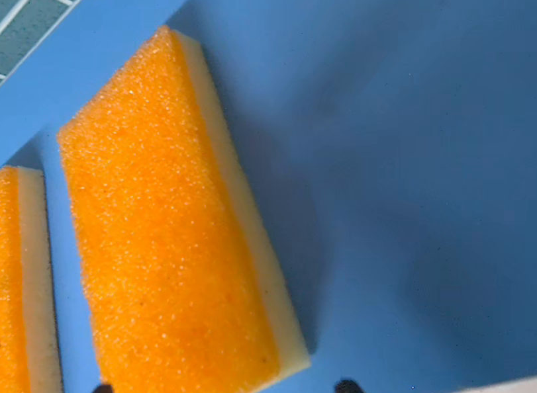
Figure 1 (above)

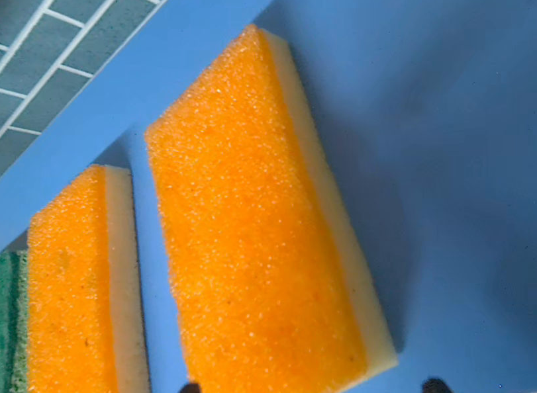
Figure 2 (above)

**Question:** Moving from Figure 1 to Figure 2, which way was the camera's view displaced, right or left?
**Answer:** Left

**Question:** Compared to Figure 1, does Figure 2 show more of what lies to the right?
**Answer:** No

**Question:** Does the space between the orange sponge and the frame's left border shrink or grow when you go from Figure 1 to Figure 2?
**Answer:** Grow

